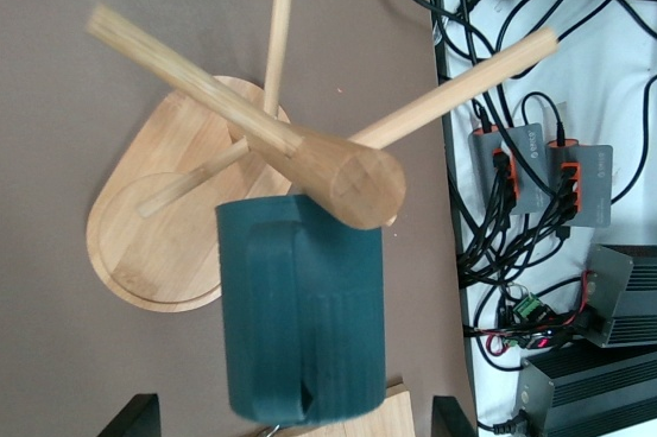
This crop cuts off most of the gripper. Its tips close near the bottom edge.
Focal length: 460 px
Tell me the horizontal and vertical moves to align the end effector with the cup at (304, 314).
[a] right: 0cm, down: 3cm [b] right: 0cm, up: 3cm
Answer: [b] right: 0cm, up: 3cm
